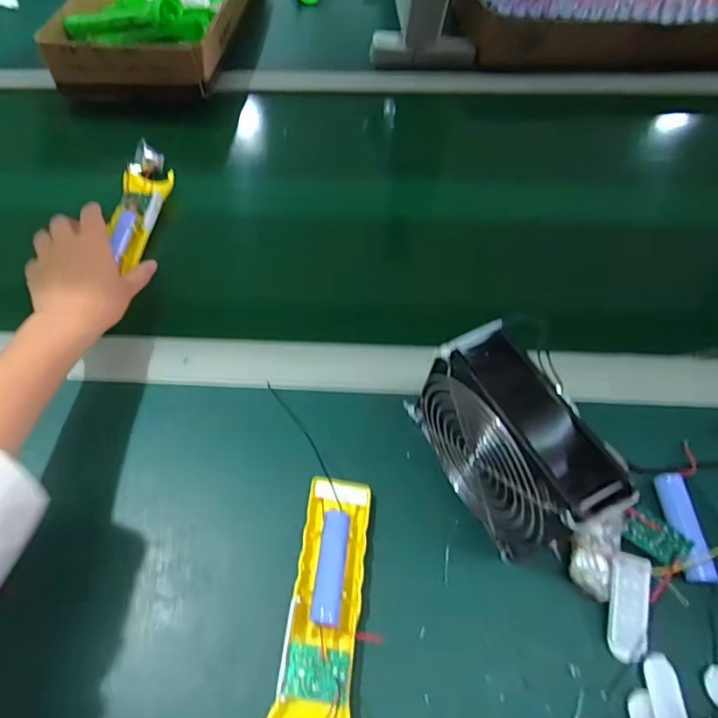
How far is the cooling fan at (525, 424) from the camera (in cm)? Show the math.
Edges: (434, 360), (576, 544)
Physical size ~ 15.3 cm
Size in pixels = sqrt((576 - 434)**2 + (544 - 360)**2) = 232 px
Focal length ~ 510 px
Depth = focal length * physical size / size in pixels = 510 * 15.3 / 232 = 33.6 cm
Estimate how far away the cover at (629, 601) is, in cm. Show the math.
Edges: (633, 554), (626, 664)
Physical size ~ 7.1 cm
Size in pixels = sqrt((633 - 626)**2 + (664 - 554)**2) = 110 px
Depth = focal length * physical size / size in pixels = 510 * 7.1 / 110 = 32.9 cm
